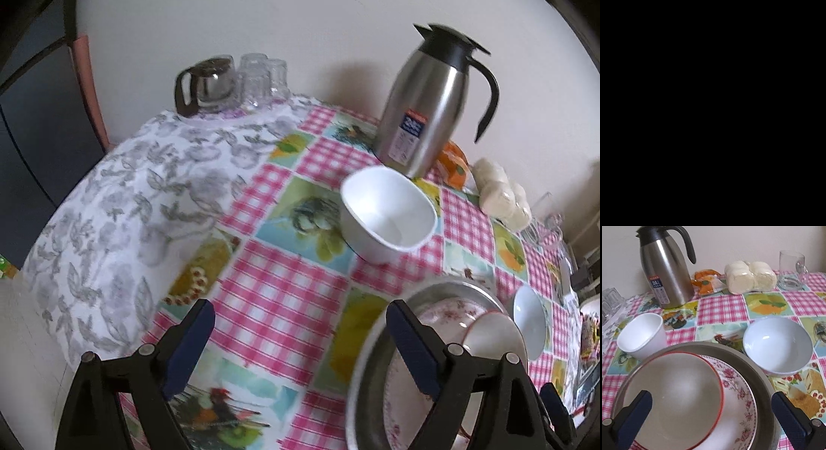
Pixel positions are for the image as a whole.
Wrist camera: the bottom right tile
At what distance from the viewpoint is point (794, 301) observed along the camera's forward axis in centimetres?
34.1

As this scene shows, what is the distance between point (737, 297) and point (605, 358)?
0.423m

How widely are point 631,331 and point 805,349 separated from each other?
0.364m

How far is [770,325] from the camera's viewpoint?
244 mm

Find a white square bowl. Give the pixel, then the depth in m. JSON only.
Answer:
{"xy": [642, 334], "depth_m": 0.329}

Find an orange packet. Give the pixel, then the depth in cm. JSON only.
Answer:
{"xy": [705, 282], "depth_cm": 40.7}

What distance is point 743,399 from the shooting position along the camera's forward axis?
16.2cm

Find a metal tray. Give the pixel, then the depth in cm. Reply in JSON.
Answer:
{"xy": [764, 378], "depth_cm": 16.2}

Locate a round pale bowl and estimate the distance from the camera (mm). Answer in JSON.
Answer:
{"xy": [778, 343], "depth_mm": 242}

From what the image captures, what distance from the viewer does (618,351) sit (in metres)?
0.338

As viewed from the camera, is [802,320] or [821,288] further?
[821,288]

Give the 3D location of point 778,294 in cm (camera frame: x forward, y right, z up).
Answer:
(37.5, 18.7, 12.9)

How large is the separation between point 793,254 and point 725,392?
0.443 meters

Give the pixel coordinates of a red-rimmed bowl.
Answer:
(680, 395)

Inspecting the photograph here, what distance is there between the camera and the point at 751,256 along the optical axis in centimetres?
48.7

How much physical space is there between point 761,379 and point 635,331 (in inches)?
11.77

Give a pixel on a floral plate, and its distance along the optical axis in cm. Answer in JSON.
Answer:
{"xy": [738, 409], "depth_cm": 16.1}

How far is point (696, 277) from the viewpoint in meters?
0.458

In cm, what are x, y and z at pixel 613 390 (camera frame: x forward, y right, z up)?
(25.1, -22.9, -11.6)

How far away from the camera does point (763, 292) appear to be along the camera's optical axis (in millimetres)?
394

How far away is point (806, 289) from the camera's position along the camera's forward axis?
38.4 cm

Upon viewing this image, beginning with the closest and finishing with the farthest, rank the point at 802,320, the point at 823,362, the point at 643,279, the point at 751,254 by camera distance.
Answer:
the point at 823,362 < the point at 802,320 < the point at 751,254 < the point at 643,279

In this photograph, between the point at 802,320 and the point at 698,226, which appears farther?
the point at 698,226
